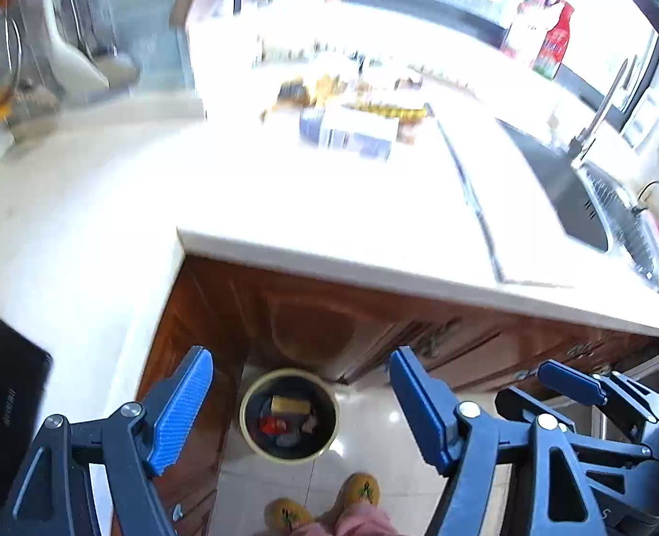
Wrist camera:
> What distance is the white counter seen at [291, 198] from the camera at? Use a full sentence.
The camera depth at the white counter seen at [291, 198] is 301 millimetres.
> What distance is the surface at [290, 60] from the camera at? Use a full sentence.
In this image, the depth of the surface at [290, 60] is roughly 529 millimetres.
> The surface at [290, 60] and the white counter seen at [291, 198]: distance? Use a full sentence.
distance from the surface at [290, 60] to the white counter seen at [291, 198] is roughly 447 millimetres
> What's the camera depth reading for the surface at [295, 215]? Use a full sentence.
The z-distance from the camera to the surface at [295, 215] is 291 millimetres.
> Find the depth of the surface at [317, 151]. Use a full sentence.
The camera is separated from the surface at [317, 151] by 347 millimetres.
